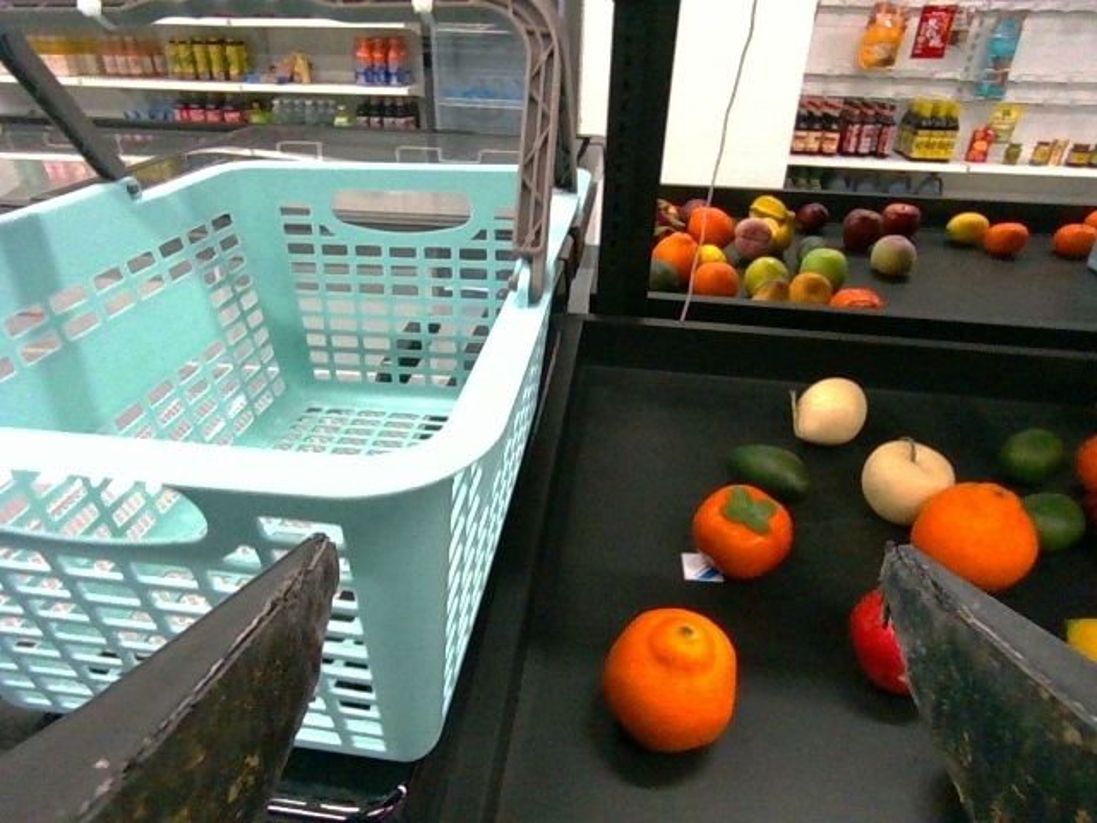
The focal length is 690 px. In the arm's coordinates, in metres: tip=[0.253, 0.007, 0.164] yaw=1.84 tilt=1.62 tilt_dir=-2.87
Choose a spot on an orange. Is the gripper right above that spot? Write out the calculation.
Orange: at (669, 681)
Going straight down, the gripper lands: below the picture
Gap right in the picture ≈ 0.079 m
Gap up in the picture ≈ 0.237 m
Picture right, in the arm's axes = (cos(yaw), sin(yaw)) = (cos(1.84), sin(1.84)) = (-0.266, 0.964)
Picture up, in the arm's axes = (-sin(yaw), cos(yaw)) = (-0.964, -0.266)
Move = gap right × picture right + gap up × picture up = 0.079 × (-0.266, 0.964) + 0.237 × (-0.964, -0.266) = (-0.249, 0.013) m
Goal = tip + move = (0.253, 0.007) + (-0.249, 0.013) = (0.004, 0.020) m
Distance to move = √((-0.249)² + 0.013²) = 0.249 m
Lined up (within 0.02 m)? 0.249 ≥ 0.02, so no
